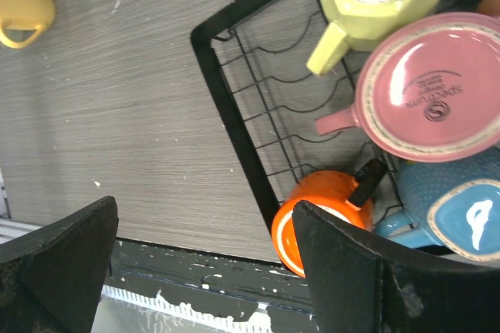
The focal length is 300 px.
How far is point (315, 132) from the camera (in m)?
0.344
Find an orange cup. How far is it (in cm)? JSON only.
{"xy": [337, 191], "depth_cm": 26.5}
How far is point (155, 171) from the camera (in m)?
0.472
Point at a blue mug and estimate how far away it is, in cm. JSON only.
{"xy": [453, 192], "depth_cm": 18.9}
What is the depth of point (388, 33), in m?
0.203
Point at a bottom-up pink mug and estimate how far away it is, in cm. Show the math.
Pixel: (429, 109)
Opposite edges: (412, 23), (412, 159)
Span in the image = 159 − 23 = 136 px
Real span ≈ 8.0 cm
Distance from the camera = focal length × real span ÷ span in the image = 300 × 8.0 ÷ 136 = 17.6 cm
